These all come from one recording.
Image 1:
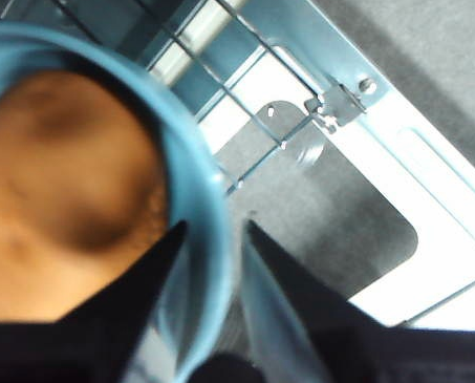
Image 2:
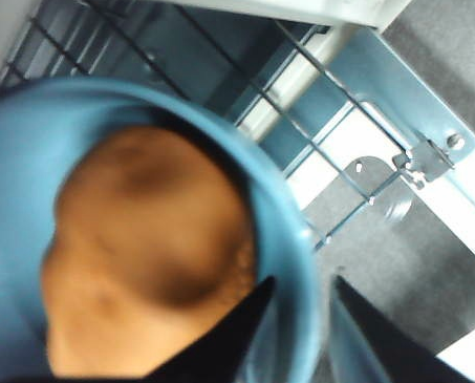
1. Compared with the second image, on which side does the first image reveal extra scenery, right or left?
right
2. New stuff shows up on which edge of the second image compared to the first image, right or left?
left
